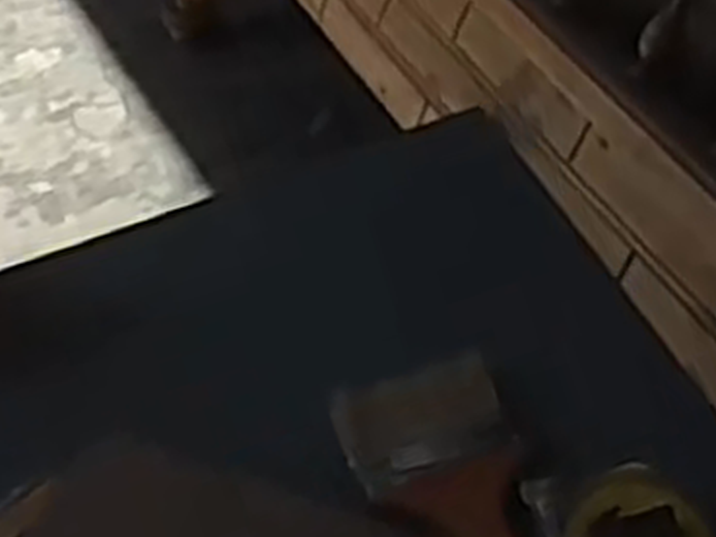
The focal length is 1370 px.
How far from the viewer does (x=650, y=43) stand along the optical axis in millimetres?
1020

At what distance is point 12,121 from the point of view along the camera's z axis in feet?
5.212

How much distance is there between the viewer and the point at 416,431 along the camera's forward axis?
567mm

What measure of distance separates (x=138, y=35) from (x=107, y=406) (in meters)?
1.091

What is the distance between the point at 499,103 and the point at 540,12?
85mm

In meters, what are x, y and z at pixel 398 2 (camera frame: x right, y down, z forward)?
(0.038, -0.241, 1.245)

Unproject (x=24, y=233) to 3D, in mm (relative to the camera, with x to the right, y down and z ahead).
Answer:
(-340, -37, 1495)

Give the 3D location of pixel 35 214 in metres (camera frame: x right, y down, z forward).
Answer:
(-0.331, -0.058, 1.506)

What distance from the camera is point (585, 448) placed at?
1.784 ft

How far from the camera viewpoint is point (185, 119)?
5.059 ft

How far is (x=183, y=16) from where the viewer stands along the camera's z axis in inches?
63.73

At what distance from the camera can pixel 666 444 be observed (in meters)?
0.534

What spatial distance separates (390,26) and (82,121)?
0.464 m

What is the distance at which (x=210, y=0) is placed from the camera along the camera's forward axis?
1597 mm

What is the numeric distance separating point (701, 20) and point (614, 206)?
0.532 ft

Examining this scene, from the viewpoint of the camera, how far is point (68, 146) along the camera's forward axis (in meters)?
1.554

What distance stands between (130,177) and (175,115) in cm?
9.0
